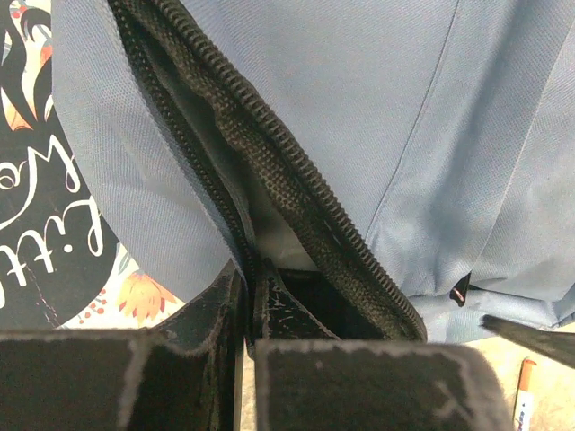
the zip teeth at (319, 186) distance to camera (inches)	3.3
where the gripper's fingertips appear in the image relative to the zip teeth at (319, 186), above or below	below
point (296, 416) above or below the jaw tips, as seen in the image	below
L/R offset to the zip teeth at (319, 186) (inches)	right by 0.7
